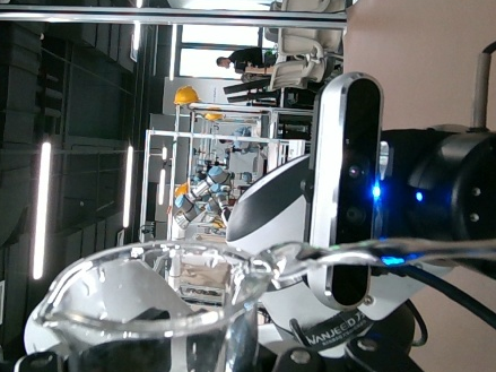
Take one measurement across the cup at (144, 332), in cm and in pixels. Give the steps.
Physical size ≈ 5.0 cm
Edges: (54, 332), (257, 332)
Size in the image = 257 − 54 = 203 px
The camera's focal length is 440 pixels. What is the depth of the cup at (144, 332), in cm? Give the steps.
Distance from the camera = focal length × physical size / size in the image = 440 × 5.0 / 203 = 10.8 cm
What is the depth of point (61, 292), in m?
0.121
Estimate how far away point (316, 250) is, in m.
0.158
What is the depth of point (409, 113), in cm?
73.5
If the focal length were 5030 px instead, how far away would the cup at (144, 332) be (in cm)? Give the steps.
Distance from the camera = focal length × physical size / size in the image = 5030 × 5.0 / 203 = 123.9 cm
